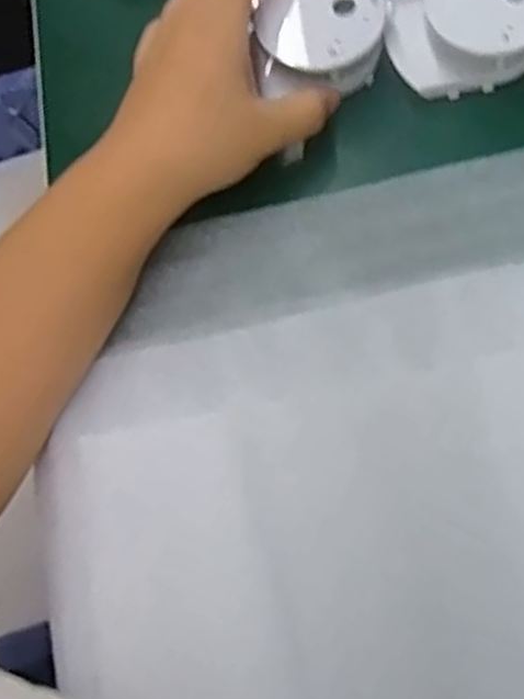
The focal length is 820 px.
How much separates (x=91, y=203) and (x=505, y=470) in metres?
0.207

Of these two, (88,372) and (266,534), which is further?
(88,372)

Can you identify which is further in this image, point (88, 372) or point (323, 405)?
point (88, 372)

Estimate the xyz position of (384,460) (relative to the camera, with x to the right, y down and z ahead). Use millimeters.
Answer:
(50, 44, 328)

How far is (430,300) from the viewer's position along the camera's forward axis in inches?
14.33

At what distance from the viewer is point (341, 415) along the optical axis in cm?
34.3

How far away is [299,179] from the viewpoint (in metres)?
0.411

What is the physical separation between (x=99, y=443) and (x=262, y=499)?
0.248 feet

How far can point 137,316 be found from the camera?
39.5cm

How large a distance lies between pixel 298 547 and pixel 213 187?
0.543ft

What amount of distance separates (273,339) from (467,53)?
171 mm

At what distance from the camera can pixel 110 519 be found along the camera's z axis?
348 mm

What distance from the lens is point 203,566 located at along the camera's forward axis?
33.1 cm

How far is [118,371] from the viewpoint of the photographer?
380 millimetres

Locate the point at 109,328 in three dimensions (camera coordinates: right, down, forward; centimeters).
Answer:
(-6.8, -1.0, 38.6)

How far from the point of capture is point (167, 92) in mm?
368

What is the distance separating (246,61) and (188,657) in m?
0.250

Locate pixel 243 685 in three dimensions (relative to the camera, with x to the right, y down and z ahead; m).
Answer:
(-0.005, 0.122, 0.313)

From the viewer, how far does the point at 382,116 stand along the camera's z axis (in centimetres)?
41.2

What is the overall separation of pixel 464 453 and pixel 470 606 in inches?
2.23

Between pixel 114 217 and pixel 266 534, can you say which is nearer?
pixel 266 534
